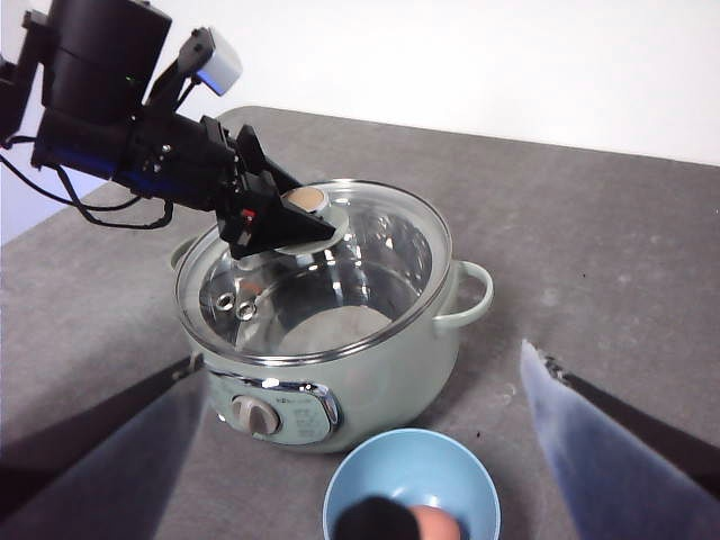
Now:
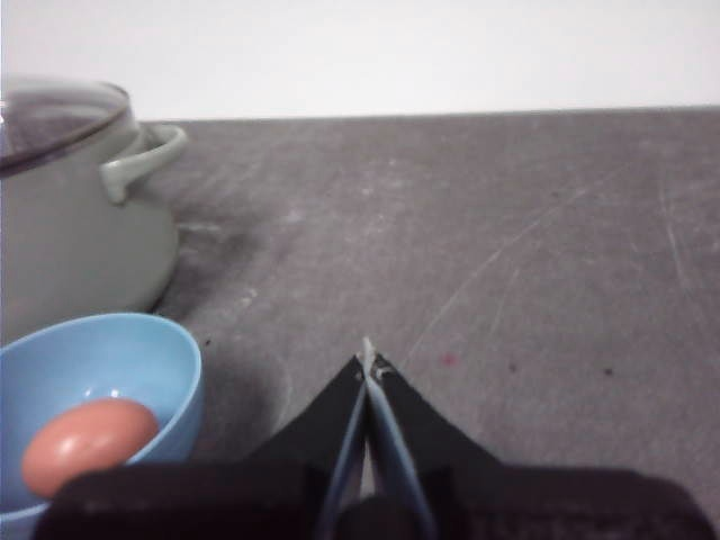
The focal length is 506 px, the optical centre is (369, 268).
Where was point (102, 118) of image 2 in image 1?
[439, 278]
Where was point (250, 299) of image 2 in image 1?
[510, 397]
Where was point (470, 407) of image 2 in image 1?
out of view
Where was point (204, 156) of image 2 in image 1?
[464, 193]
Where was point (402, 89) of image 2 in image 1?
[679, 134]
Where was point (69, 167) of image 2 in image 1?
[417, 325]
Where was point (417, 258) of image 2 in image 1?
[670, 390]
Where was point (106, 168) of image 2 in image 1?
[438, 319]
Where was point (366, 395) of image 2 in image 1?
on the gripper
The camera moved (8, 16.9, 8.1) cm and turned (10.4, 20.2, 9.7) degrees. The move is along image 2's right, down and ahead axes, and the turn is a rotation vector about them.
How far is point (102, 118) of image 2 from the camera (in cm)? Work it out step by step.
Same point in image 1: (439, 278)
Lens distortion: small
Corrected for the turn = (439, 278) rotated by (-10.4, -20.2, -9.7) degrees = (267, 376)
Parallax in y = 376 - 118 = 258 px
Pixels from centre = 376 - 268 = 108 px
Depth = (focal length * move down - pixels from centre * move ahead) / parallax = (506 * 16.9 - 108 * 8.1) / 258 = (8551.4 - 874.8) / 258 = 7676.6 / 258 = 29.8 cm
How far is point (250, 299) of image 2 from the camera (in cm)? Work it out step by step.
Same point in image 1: (510, 397)
Lens distortion: small
Corrected for the turn = (510, 397) rotated by (-10.4, -20.2, -9.7) degrees = (359, 482)
Parallax in y = 482 - 299 = 183 px
Pixels from centre = 482 - 268 = 214 px
Depth = (focal length * move down - pixels from centre * move ahead) / parallax = (506 * 16.9 - 214 * 8.1) / 183 = (8551.4 - 1733.4) / 183 = 6818 / 183 = 37.3 cm
